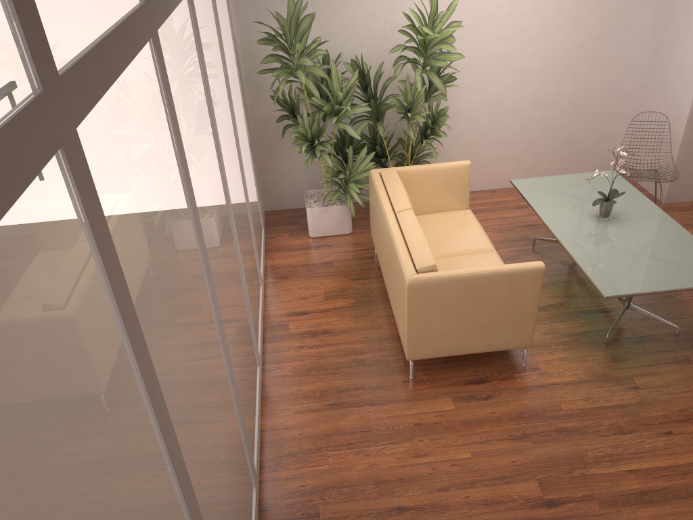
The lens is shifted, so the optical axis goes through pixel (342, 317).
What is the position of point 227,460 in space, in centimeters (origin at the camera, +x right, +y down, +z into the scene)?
(-48, 60, 252)

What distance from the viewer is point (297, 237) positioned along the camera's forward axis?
19.1 feet

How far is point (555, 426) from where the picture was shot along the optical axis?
364cm

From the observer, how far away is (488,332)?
12.7 feet

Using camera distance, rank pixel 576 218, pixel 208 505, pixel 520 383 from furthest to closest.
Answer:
pixel 576 218 > pixel 520 383 > pixel 208 505

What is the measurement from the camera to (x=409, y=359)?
397 cm

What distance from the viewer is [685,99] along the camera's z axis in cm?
542

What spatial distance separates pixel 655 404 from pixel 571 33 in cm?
370

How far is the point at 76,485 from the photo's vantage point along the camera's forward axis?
3.38ft

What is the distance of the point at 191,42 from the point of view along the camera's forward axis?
2707 millimetres

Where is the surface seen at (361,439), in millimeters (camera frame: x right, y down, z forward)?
(119, 744, 3653)

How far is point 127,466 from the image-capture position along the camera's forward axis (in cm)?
129

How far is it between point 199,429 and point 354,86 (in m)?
3.58

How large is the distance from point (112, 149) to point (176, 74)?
102 centimetres

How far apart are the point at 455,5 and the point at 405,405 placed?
3.18 m

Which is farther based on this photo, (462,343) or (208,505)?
(462,343)

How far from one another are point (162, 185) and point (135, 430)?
85 cm

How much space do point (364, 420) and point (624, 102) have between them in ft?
14.7

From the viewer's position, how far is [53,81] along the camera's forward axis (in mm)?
1094

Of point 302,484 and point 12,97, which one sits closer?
point 12,97

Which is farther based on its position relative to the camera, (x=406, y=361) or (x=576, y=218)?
(x=576, y=218)

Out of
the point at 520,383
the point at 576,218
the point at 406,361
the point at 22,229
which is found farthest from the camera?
the point at 576,218

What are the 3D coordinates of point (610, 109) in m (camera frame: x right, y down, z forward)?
(2.72, -2.11, 6.04)
